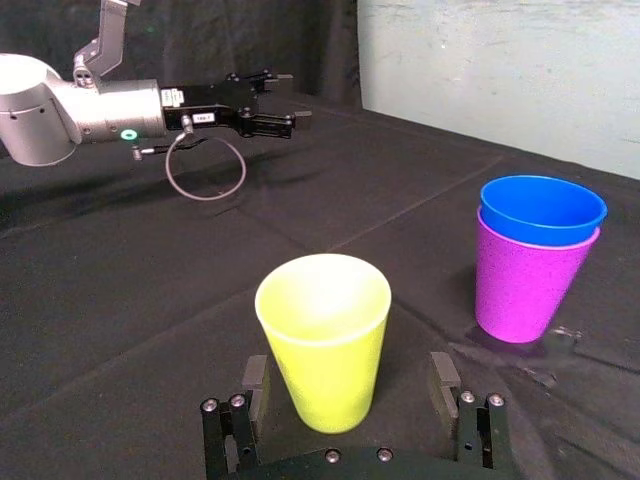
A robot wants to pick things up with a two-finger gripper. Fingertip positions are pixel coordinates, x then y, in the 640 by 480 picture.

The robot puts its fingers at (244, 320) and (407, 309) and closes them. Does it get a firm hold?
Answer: Yes

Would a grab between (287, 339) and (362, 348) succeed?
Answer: No

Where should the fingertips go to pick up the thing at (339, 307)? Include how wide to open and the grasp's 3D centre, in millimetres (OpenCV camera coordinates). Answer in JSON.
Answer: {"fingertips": [[243, 344], [410, 328]], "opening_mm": 85, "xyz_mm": [2, 46, 201]}

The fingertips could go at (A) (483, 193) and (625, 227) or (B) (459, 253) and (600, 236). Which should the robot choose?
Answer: B

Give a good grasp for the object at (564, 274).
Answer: [[457, 227], [612, 259]]

